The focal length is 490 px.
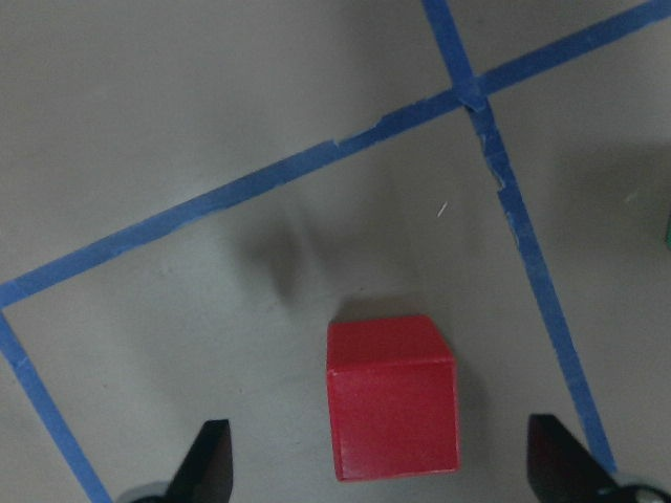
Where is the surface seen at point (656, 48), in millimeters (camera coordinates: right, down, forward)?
(136, -88, 206)

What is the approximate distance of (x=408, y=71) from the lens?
0.206 m

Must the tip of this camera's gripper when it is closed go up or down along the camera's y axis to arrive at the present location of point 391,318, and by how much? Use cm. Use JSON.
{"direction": "up", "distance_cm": 2.7}

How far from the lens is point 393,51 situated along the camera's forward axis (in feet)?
0.671

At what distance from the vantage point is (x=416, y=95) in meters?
0.208

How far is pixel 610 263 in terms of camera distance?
0.736 feet

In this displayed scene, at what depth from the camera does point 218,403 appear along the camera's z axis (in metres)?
0.233

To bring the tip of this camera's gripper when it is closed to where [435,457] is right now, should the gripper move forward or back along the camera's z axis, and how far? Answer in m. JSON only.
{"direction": "forward", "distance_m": 0.030}

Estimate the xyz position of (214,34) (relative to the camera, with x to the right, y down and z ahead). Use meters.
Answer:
(-0.051, -0.091, 0.202)

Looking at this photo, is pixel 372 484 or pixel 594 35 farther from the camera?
pixel 372 484

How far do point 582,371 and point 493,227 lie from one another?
0.084 meters

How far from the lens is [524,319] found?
0.228 metres

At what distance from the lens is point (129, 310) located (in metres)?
0.223

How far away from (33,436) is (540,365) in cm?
24.6

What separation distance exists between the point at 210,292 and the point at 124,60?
0.105 metres

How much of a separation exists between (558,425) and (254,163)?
15.2cm

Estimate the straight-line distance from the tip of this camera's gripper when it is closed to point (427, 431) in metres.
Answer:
0.037

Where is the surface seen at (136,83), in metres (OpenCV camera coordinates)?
(-0.085, -0.072, 0.204)

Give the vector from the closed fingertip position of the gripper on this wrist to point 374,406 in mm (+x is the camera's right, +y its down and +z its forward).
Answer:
(2, 1, 26)

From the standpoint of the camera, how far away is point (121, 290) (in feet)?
0.724

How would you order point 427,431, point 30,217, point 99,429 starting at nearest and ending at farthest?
point 427,431 → point 30,217 → point 99,429

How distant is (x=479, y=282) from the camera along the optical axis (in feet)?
0.737

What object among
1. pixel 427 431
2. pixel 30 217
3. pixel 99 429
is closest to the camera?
pixel 427 431

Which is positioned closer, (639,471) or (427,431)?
(427,431)

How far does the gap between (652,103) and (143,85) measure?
0.219 m

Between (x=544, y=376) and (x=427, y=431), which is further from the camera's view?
(x=544, y=376)

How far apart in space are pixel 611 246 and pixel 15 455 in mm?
300
